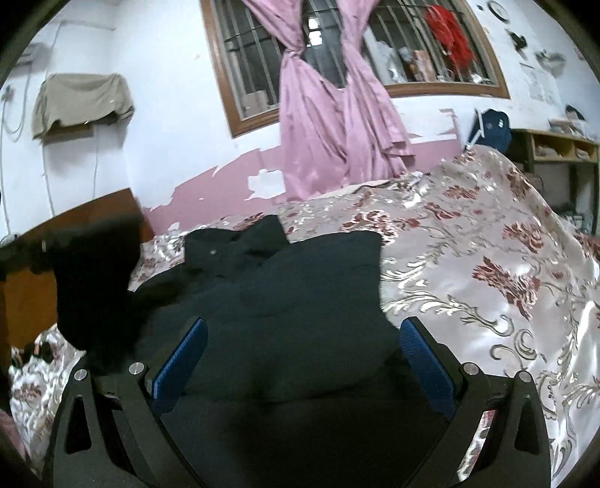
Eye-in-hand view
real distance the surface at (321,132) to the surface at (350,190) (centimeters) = 34.2
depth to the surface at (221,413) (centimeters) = 16.2
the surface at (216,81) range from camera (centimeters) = 104.2
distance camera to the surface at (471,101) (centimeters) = 86.1
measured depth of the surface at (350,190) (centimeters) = 110.3
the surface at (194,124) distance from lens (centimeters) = 117.0
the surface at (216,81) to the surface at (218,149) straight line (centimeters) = 45.4
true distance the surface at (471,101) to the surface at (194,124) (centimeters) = 170.4
